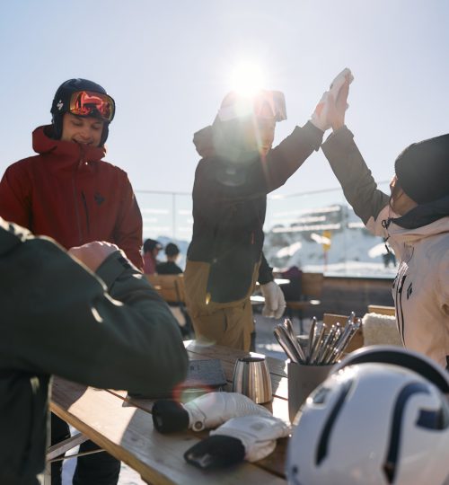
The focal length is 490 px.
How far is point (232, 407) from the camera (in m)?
1.03
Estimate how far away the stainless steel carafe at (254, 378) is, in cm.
122.7
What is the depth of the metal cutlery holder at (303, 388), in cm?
101.6
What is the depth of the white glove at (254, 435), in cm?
88.7
